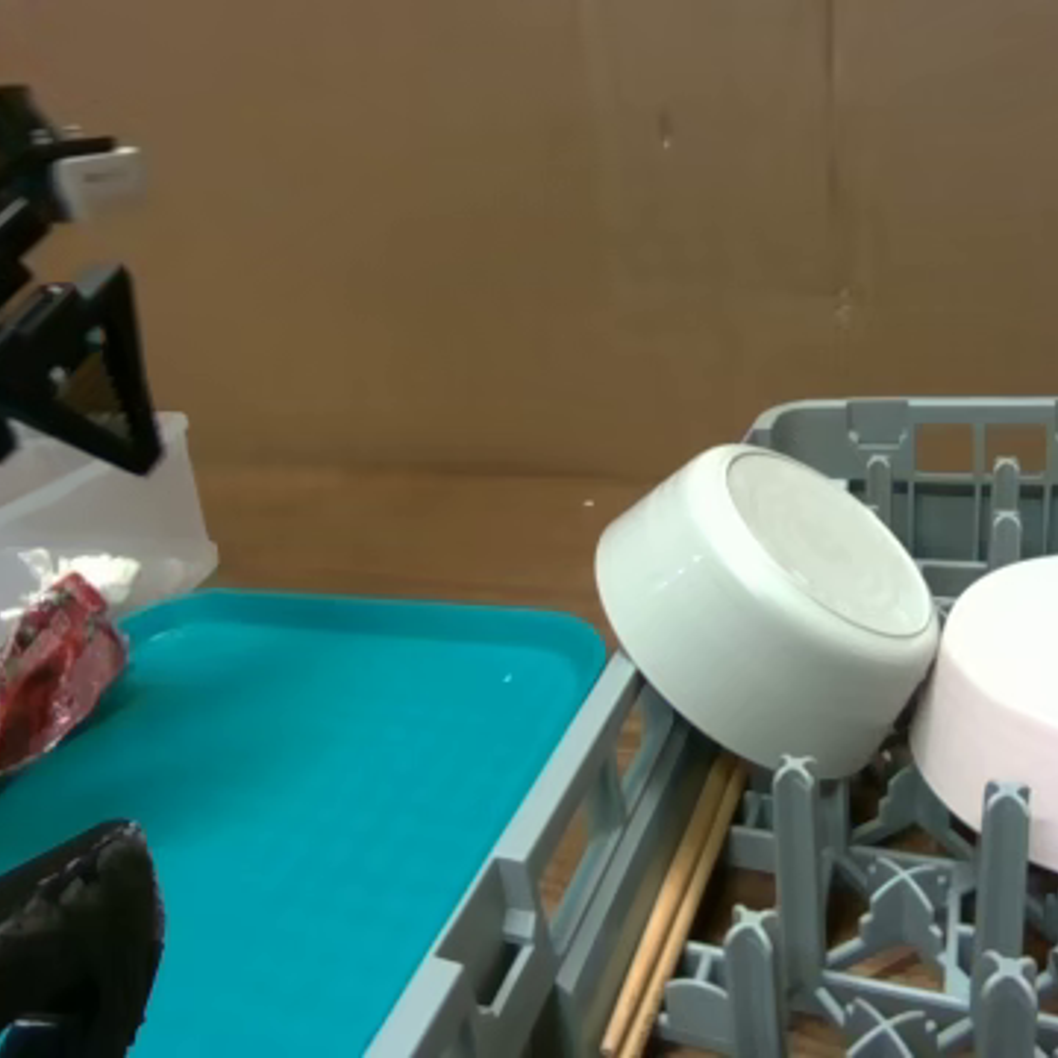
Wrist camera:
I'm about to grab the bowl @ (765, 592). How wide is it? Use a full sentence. The estimated width of the bowl @ (765, 592) is 9.9 centimeters.
